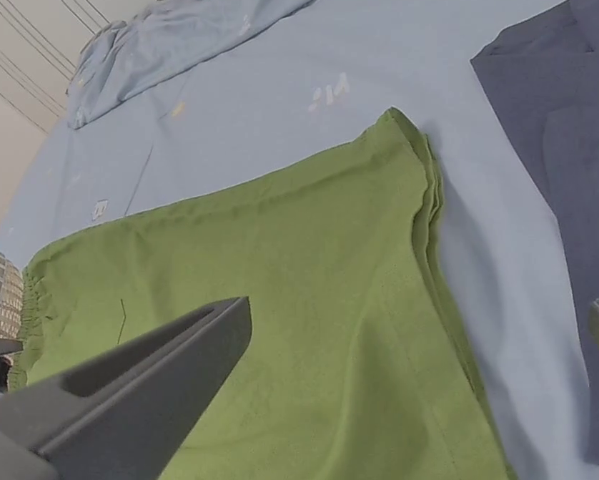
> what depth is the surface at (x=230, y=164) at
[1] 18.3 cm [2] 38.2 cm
2
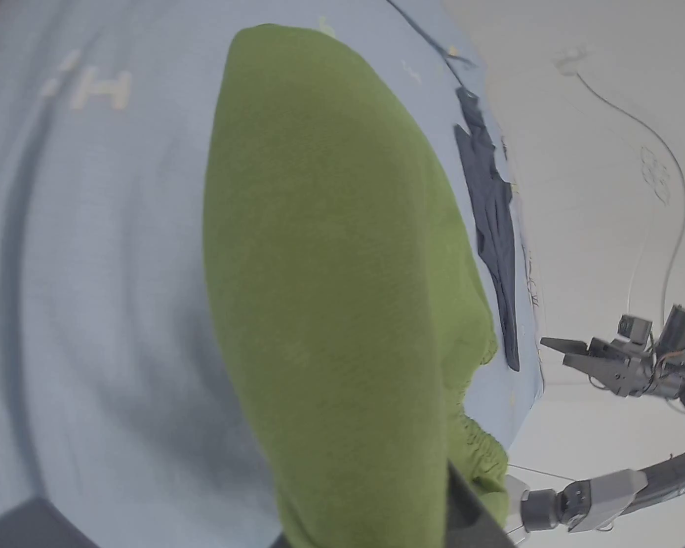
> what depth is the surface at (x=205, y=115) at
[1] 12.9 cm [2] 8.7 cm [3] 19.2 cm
1
